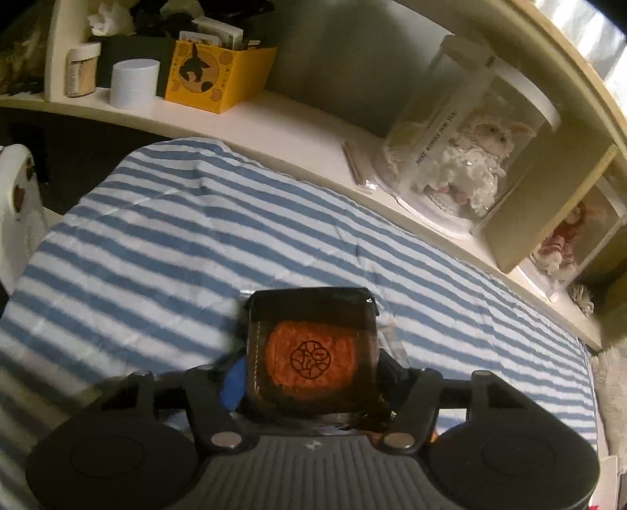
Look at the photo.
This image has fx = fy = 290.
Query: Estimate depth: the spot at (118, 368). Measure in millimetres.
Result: 128 millimetres
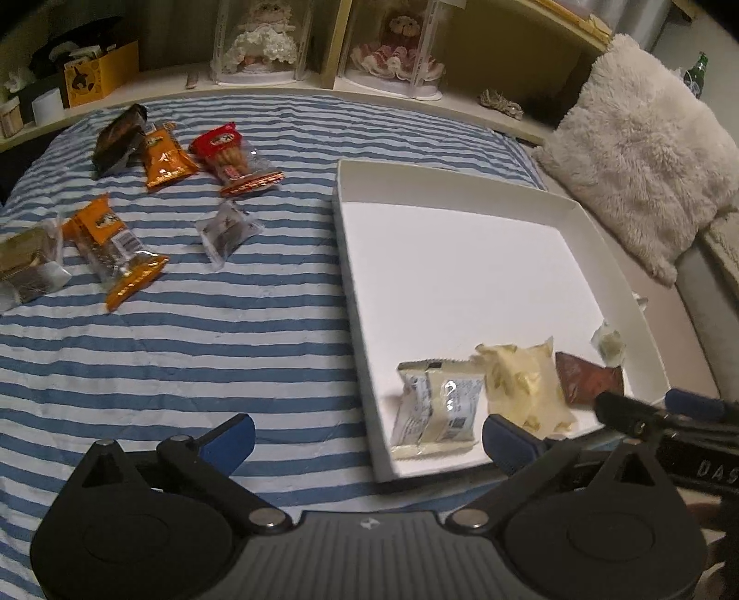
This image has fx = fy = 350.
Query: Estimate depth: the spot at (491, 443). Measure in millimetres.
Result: 130 millimetres
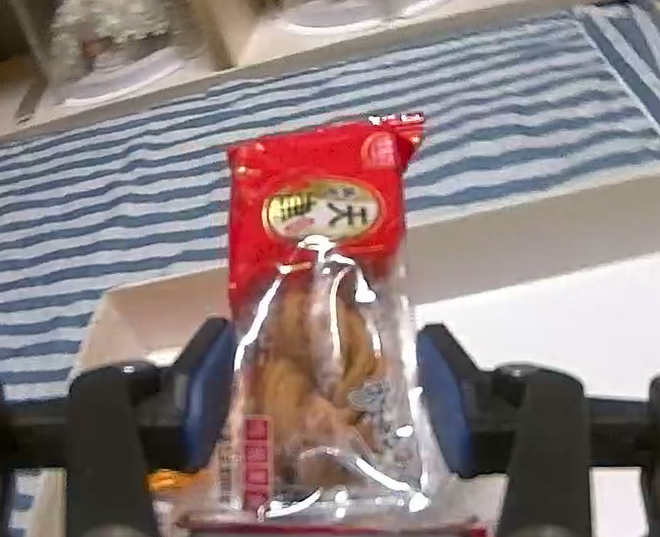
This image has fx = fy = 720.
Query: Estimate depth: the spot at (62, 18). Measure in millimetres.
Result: 623 millimetres
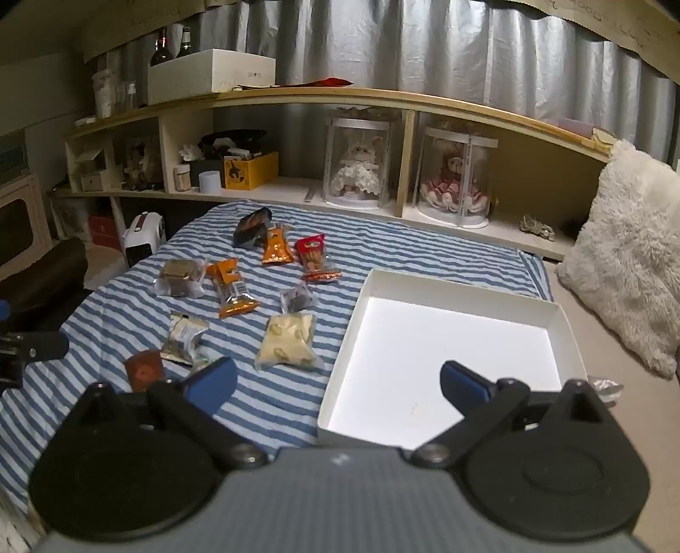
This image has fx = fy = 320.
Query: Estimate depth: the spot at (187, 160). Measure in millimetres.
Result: 847 millimetres
